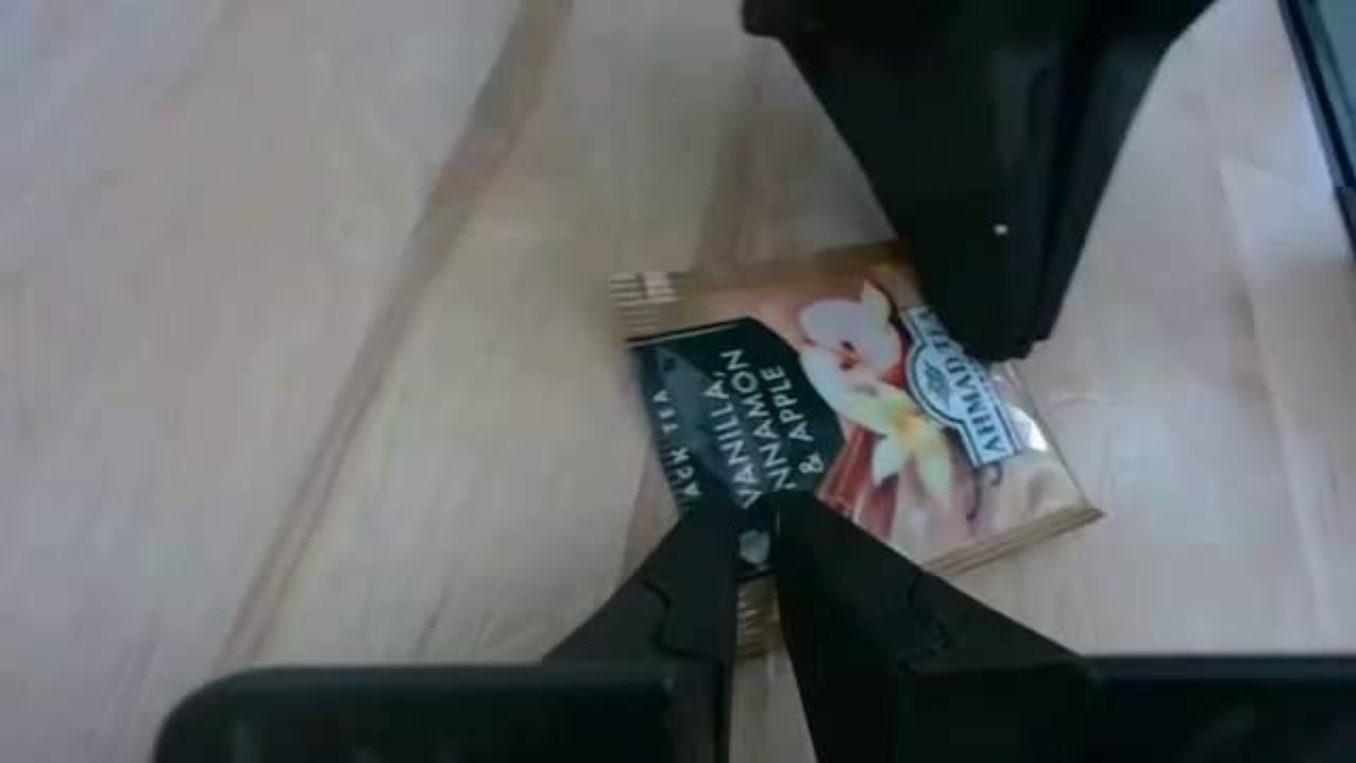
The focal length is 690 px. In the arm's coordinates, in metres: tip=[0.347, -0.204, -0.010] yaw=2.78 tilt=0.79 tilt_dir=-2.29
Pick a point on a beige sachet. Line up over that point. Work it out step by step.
Beige sachet: at (861, 424)
Spot straight below the gripper: (747, 508)
Gap right in the picture ≈ 0.018 m
Gap up in the picture ≈ 0.013 m
Picture right, in the arm's axes = (cos(yaw), sin(yaw)) = (cos(2.78), sin(2.78)) = (-0.935, 0.354)
Picture up, in the arm's axes = (-sin(yaw), cos(yaw)) = (-0.354, -0.935)
Move = gap right * picture right + gap up * picture up = 0.018 * (-0.935, 0.354) + 0.013 * (-0.354, -0.935) = (-0.021, -0.006) m
Target = tip + move = (0.347, -0.204) + (-0.021, -0.006) = (0.326, -0.210) m
Distance to move = sqrt((-0.021)^2 + (-0.006)^2) = 0.022 m
Lined up to begin with (within 0.02 m)? 0.022 >= 0.02, so no
